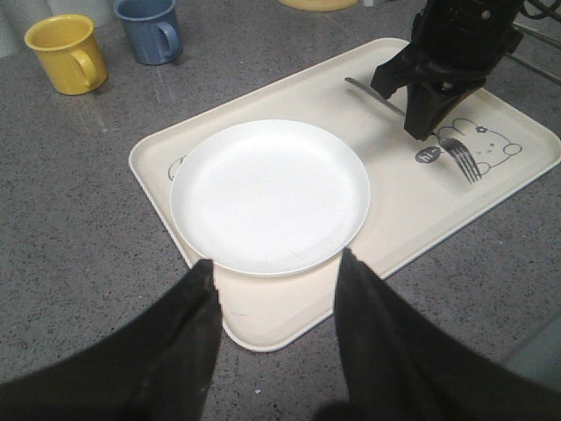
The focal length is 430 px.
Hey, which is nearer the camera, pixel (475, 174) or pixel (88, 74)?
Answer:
pixel (475, 174)
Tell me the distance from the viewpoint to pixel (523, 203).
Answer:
approximately 0.398 meters
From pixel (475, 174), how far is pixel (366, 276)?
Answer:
approximately 0.352 meters
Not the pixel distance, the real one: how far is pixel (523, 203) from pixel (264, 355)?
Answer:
approximately 0.271 meters
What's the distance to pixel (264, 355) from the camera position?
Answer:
approximately 0.318 meters
